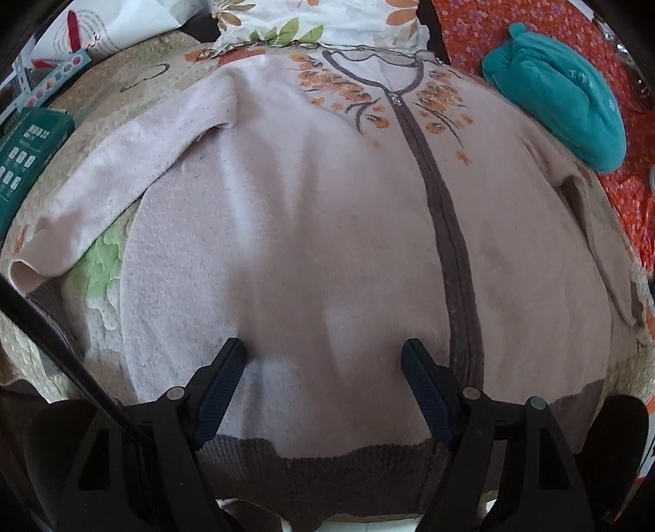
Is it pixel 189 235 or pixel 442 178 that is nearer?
pixel 189 235

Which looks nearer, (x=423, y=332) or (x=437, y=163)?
(x=423, y=332)

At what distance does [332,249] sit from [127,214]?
0.147m

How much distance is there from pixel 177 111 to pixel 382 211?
25.7 centimetres

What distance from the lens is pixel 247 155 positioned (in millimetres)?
167

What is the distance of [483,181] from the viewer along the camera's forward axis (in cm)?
17.1

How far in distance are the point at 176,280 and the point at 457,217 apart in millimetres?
175

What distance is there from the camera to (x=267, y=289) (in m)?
0.119

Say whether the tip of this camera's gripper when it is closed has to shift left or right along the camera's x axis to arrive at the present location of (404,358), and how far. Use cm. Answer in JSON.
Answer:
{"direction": "right", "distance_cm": 3.7}

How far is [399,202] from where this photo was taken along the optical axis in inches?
5.95

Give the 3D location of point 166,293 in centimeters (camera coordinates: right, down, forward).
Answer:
(-8.3, 1.0, 11.4)

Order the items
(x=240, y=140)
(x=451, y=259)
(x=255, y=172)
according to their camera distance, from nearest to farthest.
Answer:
(x=451, y=259)
(x=255, y=172)
(x=240, y=140)

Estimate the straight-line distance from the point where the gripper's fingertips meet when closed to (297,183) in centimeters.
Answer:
9.7

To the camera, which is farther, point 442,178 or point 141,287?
point 442,178

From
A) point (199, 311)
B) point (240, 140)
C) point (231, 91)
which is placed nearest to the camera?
point (199, 311)

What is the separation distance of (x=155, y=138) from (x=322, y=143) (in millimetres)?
167

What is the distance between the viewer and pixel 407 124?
20.0 centimetres

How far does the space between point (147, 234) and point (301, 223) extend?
9.8cm

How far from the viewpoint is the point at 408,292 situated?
12.3 centimetres

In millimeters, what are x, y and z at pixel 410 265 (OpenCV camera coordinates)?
(46, -5, 131)

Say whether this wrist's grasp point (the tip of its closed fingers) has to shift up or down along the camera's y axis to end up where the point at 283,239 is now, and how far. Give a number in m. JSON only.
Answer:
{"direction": "up", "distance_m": 0.053}

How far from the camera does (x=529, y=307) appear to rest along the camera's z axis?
12.0cm

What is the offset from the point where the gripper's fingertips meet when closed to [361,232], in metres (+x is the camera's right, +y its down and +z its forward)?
(0.021, -0.058, 0.008)

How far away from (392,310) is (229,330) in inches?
3.09

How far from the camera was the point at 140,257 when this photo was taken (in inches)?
4.73

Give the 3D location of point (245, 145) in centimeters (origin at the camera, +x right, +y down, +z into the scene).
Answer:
(-6.3, -10.2, 17.4)

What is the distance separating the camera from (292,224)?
13.7 cm
